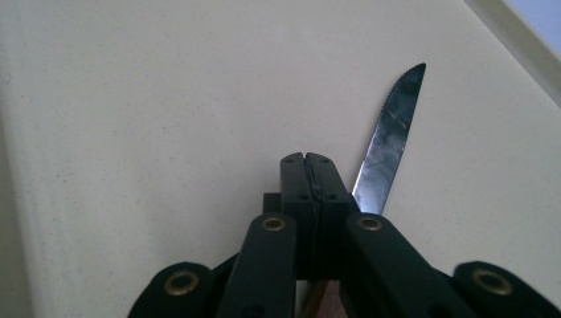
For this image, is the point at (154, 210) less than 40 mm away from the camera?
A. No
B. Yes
A. No
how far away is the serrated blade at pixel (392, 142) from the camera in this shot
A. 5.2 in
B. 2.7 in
A. 5.2 in
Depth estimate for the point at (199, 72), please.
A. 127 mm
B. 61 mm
A. 127 mm
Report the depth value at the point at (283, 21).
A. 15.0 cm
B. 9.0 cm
A. 15.0 cm
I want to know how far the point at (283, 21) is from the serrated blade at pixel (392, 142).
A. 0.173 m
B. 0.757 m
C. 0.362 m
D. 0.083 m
D. 0.083 m
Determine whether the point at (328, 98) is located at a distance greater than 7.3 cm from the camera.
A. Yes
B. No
A. Yes
